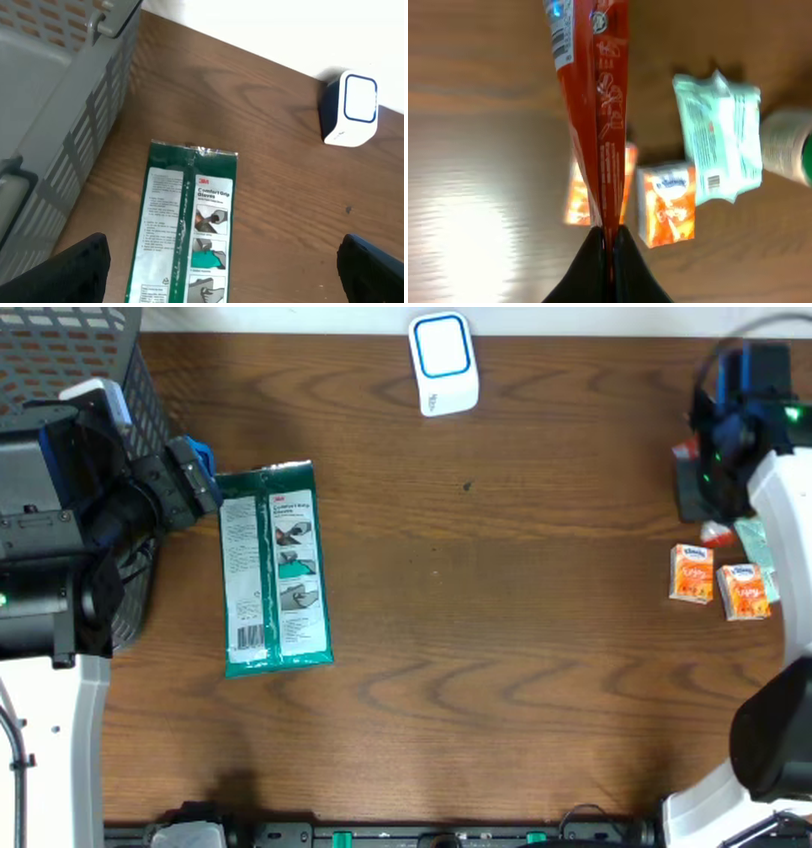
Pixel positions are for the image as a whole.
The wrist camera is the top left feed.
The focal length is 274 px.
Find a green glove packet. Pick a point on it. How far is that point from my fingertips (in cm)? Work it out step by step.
Where the fingertips would meet: pixel (219, 249), depth ≈ 9.5 cm
Green glove packet: pixel (190, 227), depth ≈ 40.3 cm
Forward = object depth - fingertip depth = 40.3 - 9.5 = 30.8 cm
Right of the fingertips ≈ -4.6 cm
Down from the fingertips ≈ 7.8 cm
Distance = sqrt(forward^2 + right^2 + down^2) = sqrt(30.8^2 + (-4.6)^2 + 7.8^2) = 32.1 cm
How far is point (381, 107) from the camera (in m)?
0.621
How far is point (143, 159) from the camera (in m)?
0.420
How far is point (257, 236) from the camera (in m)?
0.428
